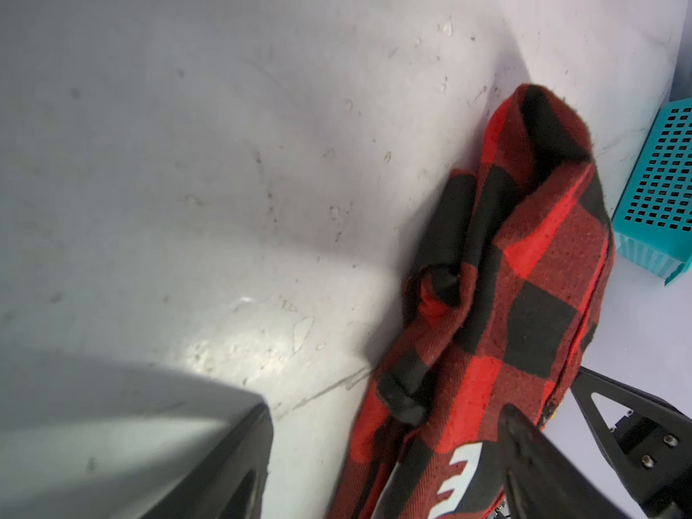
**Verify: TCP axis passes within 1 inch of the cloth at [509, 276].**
no

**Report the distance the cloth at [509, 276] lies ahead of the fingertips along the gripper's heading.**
around 4.0 centimetres

